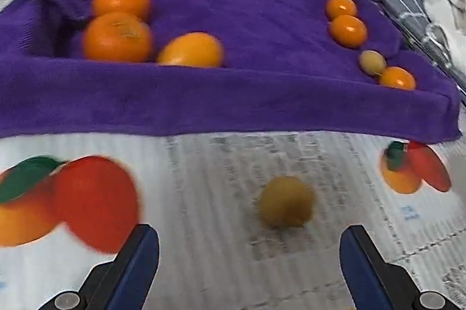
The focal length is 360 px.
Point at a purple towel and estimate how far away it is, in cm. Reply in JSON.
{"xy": [285, 75], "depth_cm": 20.2}
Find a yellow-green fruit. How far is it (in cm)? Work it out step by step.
Position in the image: (285, 202)
Edges: (258, 202), (314, 202)
Span in the image = 314 - 258 = 56 px
Real span: about 2.7 cm
Distance from the camera = focal length * real span / span in the image = 360 * 2.7 / 56 = 17.4 cm
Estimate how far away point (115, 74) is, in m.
0.160
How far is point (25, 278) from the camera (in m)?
0.117
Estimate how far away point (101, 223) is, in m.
0.147
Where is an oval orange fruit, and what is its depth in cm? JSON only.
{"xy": [116, 36], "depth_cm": 18.1}
